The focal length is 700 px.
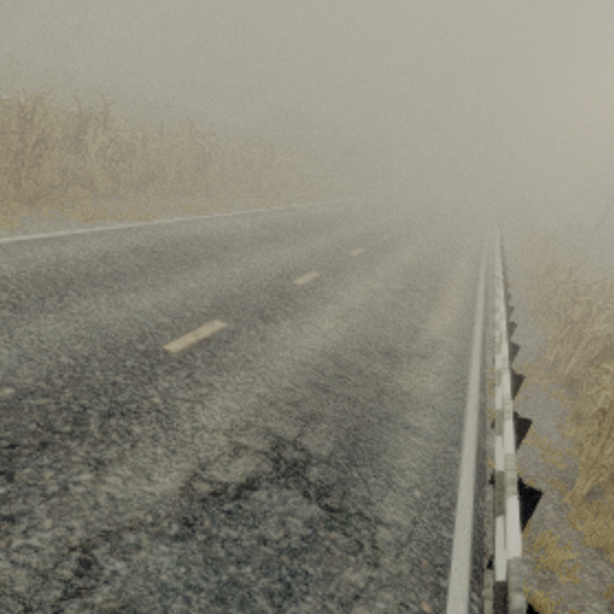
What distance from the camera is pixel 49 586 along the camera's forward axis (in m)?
3.79

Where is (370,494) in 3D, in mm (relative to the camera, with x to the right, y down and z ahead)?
(588, 1763, 6364)

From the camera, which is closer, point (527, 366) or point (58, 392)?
point (58, 392)

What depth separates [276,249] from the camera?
1640 centimetres

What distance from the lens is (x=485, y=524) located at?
6908 mm

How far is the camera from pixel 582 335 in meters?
14.5

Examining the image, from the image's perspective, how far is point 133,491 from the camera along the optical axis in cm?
500

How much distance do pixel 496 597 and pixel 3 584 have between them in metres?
3.01

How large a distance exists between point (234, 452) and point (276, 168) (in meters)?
25.1

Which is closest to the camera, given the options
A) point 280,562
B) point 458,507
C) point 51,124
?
point 280,562

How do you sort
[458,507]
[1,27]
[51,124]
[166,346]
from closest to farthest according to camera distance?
[458,507]
[166,346]
[51,124]
[1,27]

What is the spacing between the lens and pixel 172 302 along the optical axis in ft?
32.4

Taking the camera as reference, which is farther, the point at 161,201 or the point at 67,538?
the point at 161,201

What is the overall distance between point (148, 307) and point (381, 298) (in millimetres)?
6829

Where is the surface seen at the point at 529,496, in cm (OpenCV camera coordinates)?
(189, 164, 590)

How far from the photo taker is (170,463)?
559cm

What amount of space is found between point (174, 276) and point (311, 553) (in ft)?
22.8

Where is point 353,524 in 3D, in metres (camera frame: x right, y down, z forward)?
(0.39, 1.85, 5.71)

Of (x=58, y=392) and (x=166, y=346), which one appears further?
(x=166, y=346)

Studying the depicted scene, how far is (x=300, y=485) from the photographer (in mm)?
6024

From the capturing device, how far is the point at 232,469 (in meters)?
5.84

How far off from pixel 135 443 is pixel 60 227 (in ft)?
27.0
